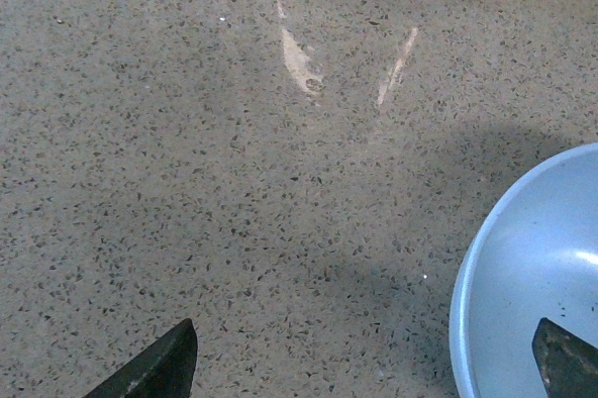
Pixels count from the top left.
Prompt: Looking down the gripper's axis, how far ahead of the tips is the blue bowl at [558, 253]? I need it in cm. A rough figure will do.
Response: Close to 7 centimetres.

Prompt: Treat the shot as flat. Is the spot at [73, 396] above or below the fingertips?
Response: The spot at [73, 396] appears below the fingertips in the shot.

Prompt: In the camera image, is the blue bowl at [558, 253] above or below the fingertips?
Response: The blue bowl at [558, 253] appears above the fingertips in the camera image.

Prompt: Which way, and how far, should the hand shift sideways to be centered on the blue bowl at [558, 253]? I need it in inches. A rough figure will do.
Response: Best guess: 4 inches right.

